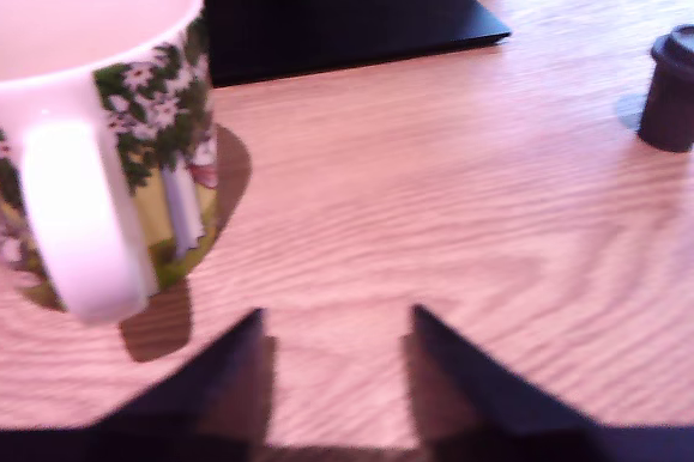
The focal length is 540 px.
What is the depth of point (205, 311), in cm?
16.5
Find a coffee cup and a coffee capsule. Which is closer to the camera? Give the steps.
Coffee cup: pixel (72, 115), depth: about 11.5 cm
Coffee capsule: pixel (669, 90), depth: about 20.4 cm
Comparison: 11.5 < 20.4
Closer: coffee cup
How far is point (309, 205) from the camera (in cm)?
20.0
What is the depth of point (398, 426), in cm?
13.7
